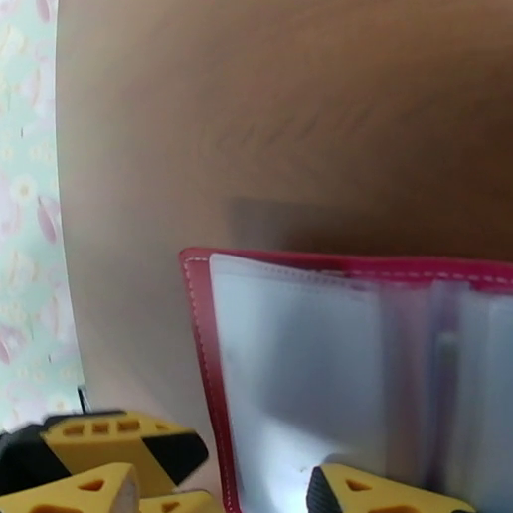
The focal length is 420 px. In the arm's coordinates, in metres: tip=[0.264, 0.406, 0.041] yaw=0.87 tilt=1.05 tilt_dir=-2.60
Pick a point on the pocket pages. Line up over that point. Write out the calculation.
Pocket pages: pixel (306, 361)
Spot straight below the gripper: (301, 450)
Offset right in the picture ≈ 0.001 m
Offset up in the picture ≈ 0.025 m
Picture right, in the arm's axes = (cos(yaw), sin(yaw)) = (cos(0.87), sin(0.87)) = (0.645, 0.764)
Picture up, in the arm's axes = (-sin(yaw), cos(yaw)) = (-0.764, 0.645)
Move = offset right × picture right + offset up × picture up = 0.001 × (0.645, 0.764) + 0.025 × (-0.764, 0.645) = (-0.018, 0.017) m
New position = tip + move = (0.264, 0.406) + (-0.018, 0.017) = (0.246, 0.423) m
Distance to move = √((-0.018)² + 0.017²) = 0.025 m
Already lined up (within 0.02 m)? 0.025 ≥ 0.02, so no
